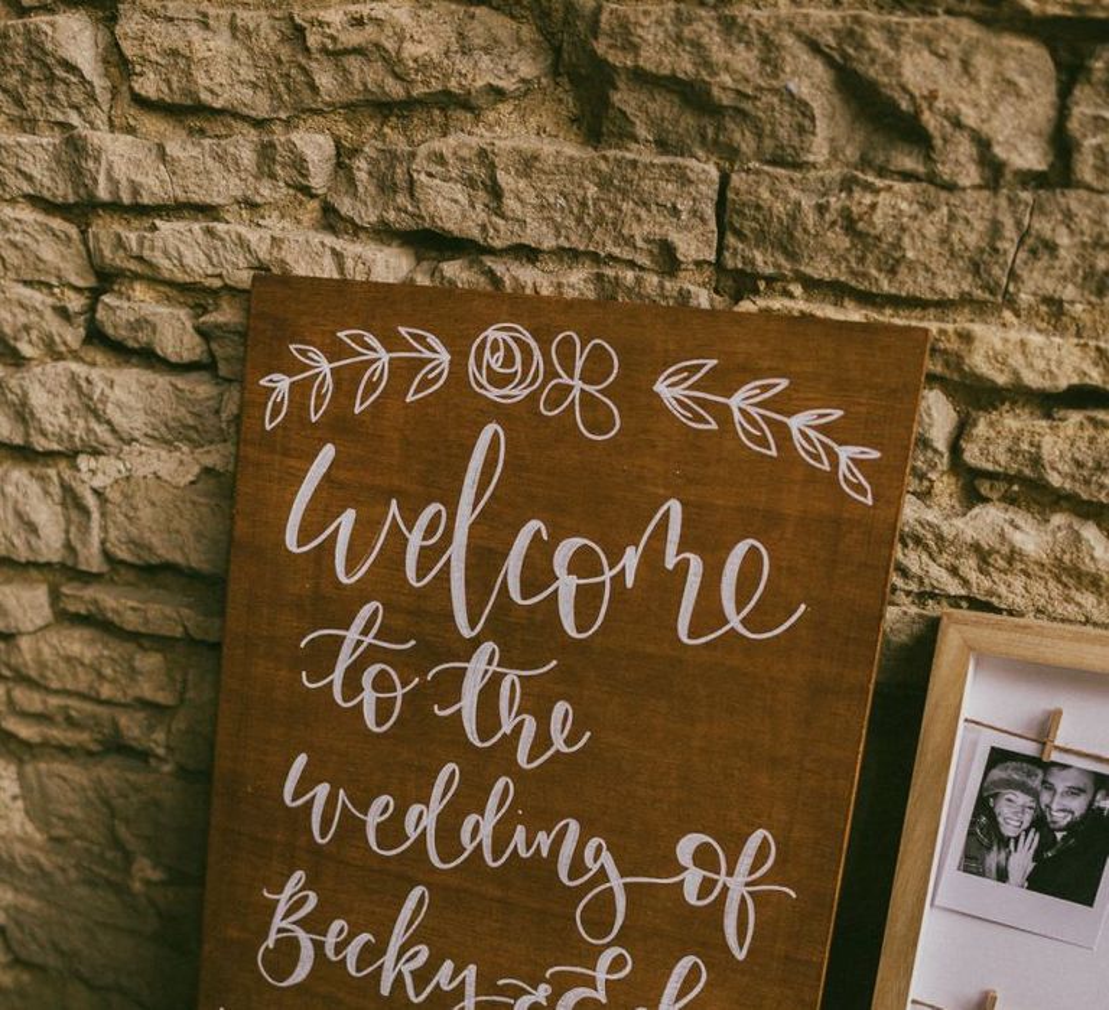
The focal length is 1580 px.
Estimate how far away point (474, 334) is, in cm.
117.8
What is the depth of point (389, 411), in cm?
119.7
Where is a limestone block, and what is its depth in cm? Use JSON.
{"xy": [831, 91], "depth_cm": 114.1}
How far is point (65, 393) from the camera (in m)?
1.334
